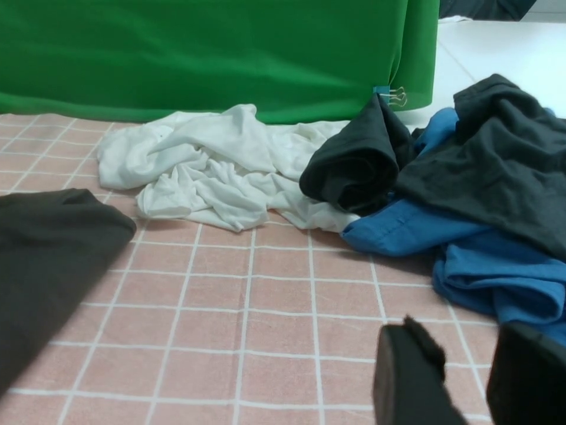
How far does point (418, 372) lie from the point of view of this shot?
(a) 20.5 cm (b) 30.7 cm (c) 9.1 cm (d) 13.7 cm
(c) 9.1 cm
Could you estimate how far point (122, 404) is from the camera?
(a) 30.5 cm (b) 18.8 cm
(a) 30.5 cm
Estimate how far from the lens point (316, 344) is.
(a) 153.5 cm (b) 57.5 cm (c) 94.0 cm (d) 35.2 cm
(d) 35.2 cm
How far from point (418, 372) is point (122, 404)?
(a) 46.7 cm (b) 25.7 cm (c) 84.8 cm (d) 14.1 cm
(b) 25.7 cm
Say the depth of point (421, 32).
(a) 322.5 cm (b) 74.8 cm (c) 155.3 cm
(b) 74.8 cm
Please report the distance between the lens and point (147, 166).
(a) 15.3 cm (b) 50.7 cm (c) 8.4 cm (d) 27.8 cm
(b) 50.7 cm
